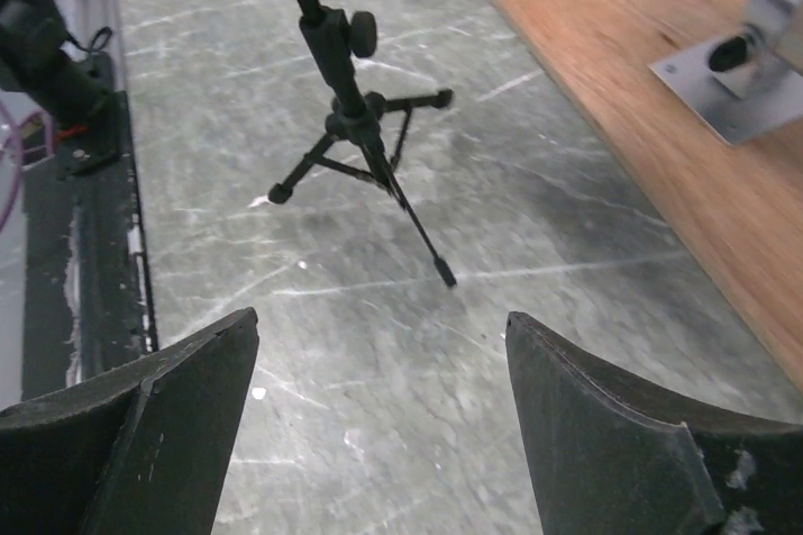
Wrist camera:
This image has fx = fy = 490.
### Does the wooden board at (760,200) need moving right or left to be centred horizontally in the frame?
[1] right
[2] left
2

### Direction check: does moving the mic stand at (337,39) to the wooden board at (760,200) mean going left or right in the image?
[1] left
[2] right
2

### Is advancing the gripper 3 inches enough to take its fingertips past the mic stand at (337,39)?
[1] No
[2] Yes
1

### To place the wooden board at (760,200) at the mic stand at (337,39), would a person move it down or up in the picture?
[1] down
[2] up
2

